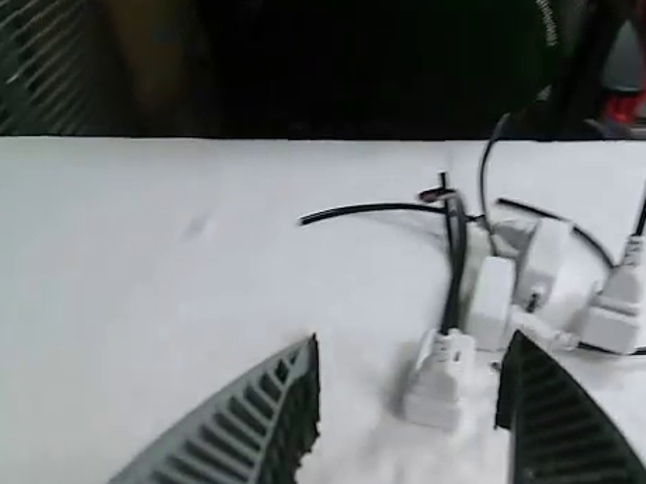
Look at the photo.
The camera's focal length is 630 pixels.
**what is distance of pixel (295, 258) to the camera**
~42.0 centimetres

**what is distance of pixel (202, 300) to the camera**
~39.4 centimetres

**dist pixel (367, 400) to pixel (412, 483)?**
~5.0 centimetres

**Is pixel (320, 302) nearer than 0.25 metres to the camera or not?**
nope

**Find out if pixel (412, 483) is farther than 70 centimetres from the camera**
nope

